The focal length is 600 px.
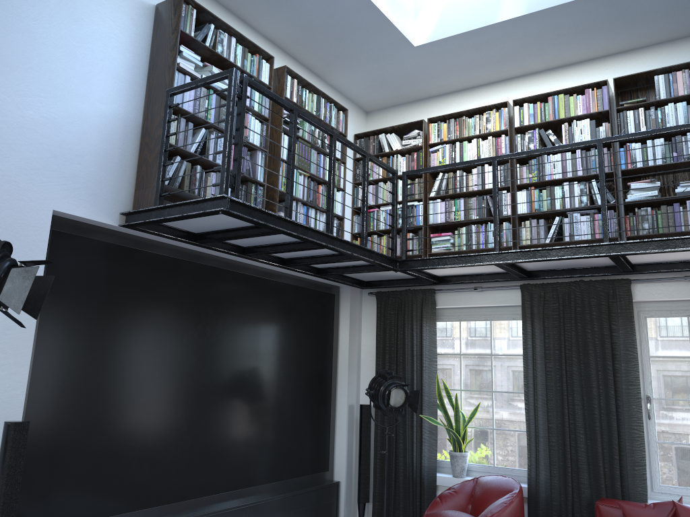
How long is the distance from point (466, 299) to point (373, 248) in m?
1.10

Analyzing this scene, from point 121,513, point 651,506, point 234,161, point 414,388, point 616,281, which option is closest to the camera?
point 234,161

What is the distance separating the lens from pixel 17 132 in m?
3.46

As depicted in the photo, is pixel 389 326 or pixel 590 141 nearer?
pixel 590 141

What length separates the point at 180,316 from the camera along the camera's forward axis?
4511 mm

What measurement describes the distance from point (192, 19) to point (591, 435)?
4586 mm

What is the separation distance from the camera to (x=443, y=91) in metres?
6.46

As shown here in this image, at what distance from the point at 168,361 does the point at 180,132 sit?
168 cm

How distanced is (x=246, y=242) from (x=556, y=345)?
2.86 metres

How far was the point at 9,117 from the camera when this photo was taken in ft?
11.2

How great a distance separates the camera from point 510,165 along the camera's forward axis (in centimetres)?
565

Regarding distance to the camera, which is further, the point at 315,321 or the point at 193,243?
the point at 315,321

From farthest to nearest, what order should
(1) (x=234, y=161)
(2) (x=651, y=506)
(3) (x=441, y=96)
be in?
1. (3) (x=441, y=96)
2. (2) (x=651, y=506)
3. (1) (x=234, y=161)

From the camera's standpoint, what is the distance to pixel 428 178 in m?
6.10

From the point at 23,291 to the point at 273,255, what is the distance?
2802mm

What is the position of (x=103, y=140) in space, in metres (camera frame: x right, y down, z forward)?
(-1.60, -0.62, 3.94)

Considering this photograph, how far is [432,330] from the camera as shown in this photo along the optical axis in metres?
5.94

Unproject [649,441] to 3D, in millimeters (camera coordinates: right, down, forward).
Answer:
(2510, 1709, 4915)

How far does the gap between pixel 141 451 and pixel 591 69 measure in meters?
5.12

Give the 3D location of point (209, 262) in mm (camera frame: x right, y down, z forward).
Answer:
(-1089, 228, 4814)

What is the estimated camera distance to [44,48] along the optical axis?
365 centimetres

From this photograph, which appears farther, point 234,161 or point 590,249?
point 590,249

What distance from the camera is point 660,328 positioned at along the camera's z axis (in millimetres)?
5074
